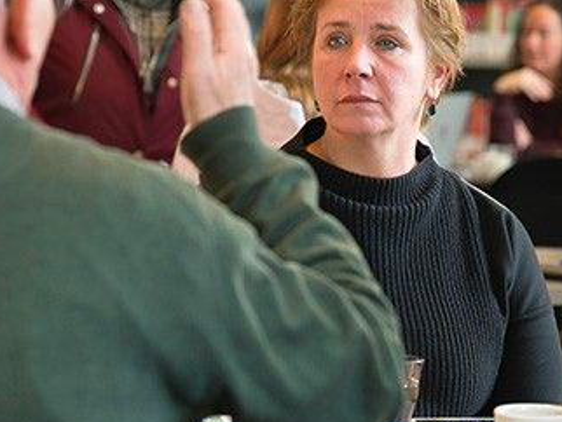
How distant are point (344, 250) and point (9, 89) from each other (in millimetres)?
311

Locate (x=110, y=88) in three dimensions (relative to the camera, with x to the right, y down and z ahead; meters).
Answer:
(-0.44, -0.32, 4.84)

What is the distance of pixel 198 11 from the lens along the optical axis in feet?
5.19

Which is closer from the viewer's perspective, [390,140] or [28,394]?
[28,394]

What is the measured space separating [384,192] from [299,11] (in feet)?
1.20

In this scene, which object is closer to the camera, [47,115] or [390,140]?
[390,140]

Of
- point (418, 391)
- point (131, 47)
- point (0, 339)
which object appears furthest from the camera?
point (131, 47)

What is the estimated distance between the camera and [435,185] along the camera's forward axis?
2683 mm

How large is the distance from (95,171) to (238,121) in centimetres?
22

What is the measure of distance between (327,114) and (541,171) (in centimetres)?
280

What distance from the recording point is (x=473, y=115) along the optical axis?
8148 mm

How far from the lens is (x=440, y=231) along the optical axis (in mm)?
2652

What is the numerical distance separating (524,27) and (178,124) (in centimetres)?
318

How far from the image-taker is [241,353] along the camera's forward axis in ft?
4.62

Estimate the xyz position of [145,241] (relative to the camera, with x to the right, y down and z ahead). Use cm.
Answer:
(-10, 2, 137)

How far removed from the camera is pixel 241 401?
1.43 metres

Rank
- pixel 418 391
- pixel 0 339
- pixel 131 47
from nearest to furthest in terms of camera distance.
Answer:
1. pixel 0 339
2. pixel 418 391
3. pixel 131 47

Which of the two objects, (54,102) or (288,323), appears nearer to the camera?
(288,323)

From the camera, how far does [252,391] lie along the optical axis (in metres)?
1.42

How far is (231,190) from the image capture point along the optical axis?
1.56 m

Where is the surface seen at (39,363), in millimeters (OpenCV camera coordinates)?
(-174, 110, 1352)

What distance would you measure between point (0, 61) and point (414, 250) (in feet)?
4.21

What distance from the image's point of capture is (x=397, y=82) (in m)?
2.69
